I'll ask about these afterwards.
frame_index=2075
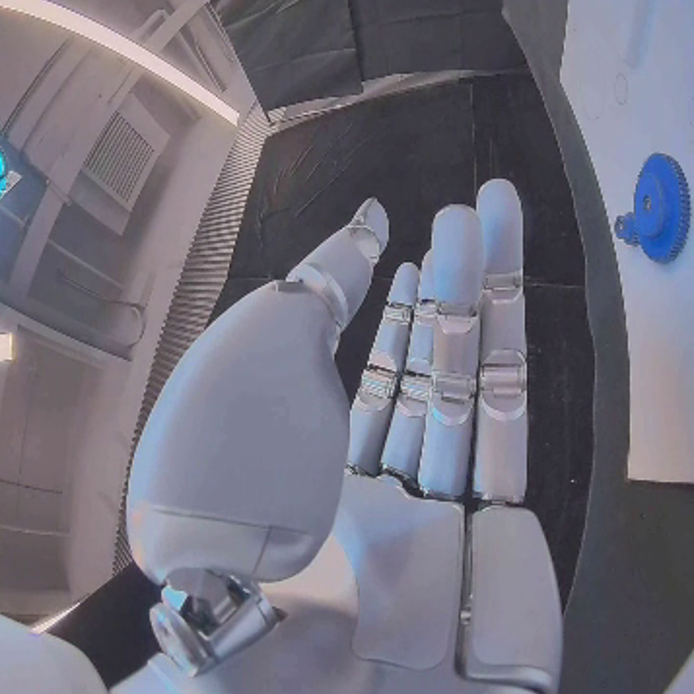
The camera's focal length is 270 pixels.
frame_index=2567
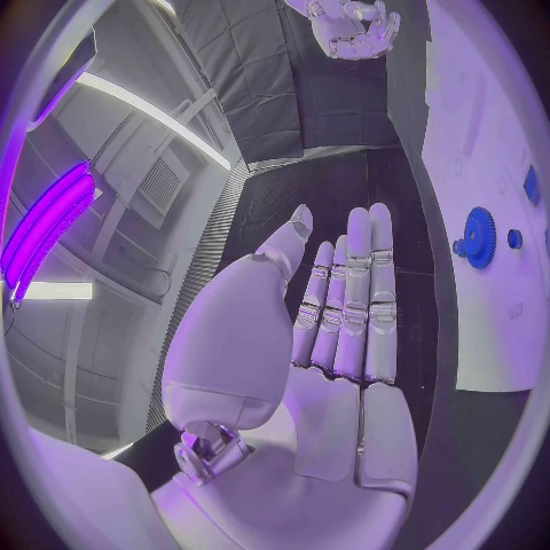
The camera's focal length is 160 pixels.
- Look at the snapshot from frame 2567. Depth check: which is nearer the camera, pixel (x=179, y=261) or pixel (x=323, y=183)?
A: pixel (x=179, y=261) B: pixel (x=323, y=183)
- B
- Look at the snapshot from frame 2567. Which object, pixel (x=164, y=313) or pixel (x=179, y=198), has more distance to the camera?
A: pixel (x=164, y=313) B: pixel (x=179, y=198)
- B
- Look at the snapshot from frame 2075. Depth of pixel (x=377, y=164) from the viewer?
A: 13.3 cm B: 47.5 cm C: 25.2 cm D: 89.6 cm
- D
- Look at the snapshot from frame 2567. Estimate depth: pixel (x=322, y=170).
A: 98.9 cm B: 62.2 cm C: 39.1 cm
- A
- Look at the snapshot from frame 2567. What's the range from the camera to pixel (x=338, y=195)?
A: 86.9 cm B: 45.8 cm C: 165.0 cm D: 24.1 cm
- A
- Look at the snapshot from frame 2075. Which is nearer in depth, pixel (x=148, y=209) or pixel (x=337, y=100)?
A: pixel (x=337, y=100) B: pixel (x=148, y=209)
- A
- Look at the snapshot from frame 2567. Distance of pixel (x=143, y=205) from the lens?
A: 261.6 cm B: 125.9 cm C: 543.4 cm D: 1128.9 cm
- B
